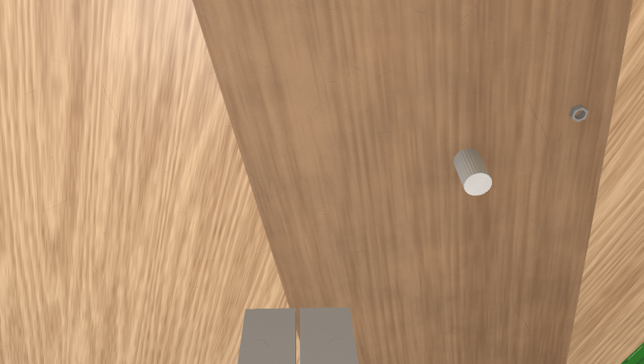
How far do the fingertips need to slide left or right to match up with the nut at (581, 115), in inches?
Right 7.5 in.
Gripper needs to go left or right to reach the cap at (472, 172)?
Right.
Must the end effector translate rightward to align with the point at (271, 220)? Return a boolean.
False
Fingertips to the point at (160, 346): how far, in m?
About 0.411 m.
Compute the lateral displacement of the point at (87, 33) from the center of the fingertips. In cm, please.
Left 12.6 cm.
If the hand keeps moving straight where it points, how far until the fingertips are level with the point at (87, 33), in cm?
About 22.6 cm.
